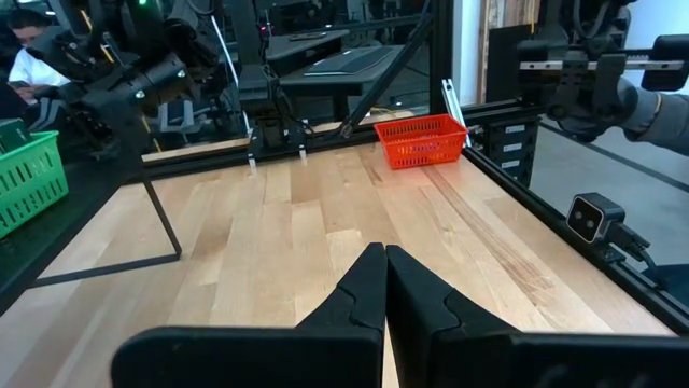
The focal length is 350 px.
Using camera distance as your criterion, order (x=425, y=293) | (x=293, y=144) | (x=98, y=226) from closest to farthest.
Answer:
1. (x=425, y=293)
2. (x=98, y=226)
3. (x=293, y=144)

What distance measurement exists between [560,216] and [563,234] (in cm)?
3.3

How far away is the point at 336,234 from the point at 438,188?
0.620ft

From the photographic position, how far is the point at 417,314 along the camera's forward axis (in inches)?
2.67

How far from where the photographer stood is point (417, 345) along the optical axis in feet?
0.226

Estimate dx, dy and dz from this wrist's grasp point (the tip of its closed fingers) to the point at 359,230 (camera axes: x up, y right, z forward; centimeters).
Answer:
(-2.7, 0.7, 38.5)

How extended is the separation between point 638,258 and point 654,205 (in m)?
1.432

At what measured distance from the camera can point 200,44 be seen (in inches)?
16.71

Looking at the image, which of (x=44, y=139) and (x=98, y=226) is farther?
(x=98, y=226)

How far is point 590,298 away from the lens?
0.348 meters

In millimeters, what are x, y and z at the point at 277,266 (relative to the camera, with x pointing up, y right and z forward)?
(-90, -90, 450)

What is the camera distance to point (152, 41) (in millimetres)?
384

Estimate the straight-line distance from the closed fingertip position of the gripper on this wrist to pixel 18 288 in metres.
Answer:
0.261

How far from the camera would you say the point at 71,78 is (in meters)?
0.350

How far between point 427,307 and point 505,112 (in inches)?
29.25

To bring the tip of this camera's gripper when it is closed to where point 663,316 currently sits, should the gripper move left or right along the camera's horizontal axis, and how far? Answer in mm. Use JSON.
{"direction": "right", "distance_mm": 284}

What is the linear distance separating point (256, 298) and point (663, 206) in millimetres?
1707

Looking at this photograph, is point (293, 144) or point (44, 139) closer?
point (44, 139)

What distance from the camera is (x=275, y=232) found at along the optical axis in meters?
0.518

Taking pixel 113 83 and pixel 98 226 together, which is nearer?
pixel 113 83

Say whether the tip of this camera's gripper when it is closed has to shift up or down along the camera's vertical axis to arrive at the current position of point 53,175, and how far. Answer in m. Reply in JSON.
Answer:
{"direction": "up", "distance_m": 0.040}

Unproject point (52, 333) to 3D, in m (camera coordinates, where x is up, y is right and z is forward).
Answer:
(-0.156, -0.339, 0.396)

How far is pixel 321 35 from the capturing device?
3.943 ft

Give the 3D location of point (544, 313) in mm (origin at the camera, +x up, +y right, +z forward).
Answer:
(-114, 194, 340)

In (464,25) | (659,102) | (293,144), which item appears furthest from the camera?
(464,25)

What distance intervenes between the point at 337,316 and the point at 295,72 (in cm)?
108.7

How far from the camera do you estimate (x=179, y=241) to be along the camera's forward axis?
0.528m
